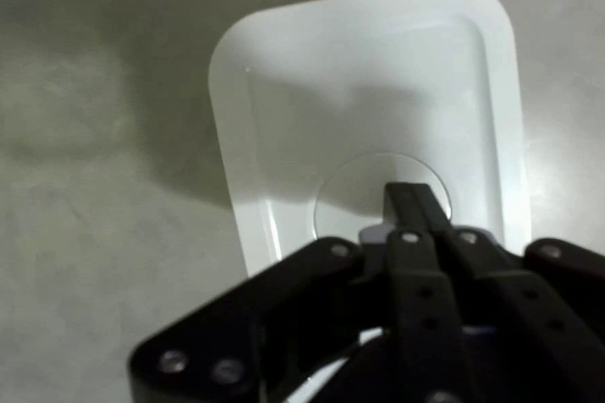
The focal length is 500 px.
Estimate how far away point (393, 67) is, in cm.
17.5
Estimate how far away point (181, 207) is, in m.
0.35
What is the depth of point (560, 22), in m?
0.33
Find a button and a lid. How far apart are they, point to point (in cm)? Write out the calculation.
Button: at (352, 191), depth ≈ 18.4 cm
Lid: at (356, 90), depth ≈ 17.6 cm
Offset across the image ≈ 3.6 cm
Depth offset = 18.4 - 17.6 = 0.8 cm
Distance = √(offset across the image² + depth offset²) = √(3.6² + 0.8²) = 3.7 cm
